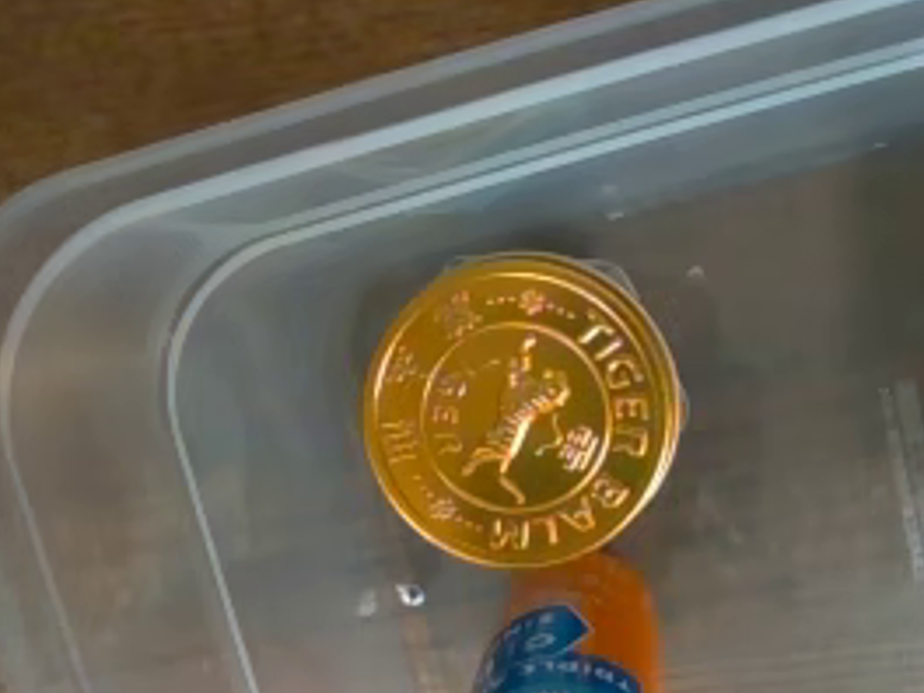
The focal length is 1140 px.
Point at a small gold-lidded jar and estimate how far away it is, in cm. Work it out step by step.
Position in the image: (523, 397)
Edge pixels: (410, 522), (633, 299)
Size in pixels = sqrt((633 - 410)**2 + (522 - 299)**2) = 315 px
True size ~ 4.0 cm
Depth = focal length * true size / size in pixels = 1140 * 4.0 / 315 = 14.5 cm
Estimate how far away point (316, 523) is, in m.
0.20
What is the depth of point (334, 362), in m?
0.20
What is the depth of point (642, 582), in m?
0.20
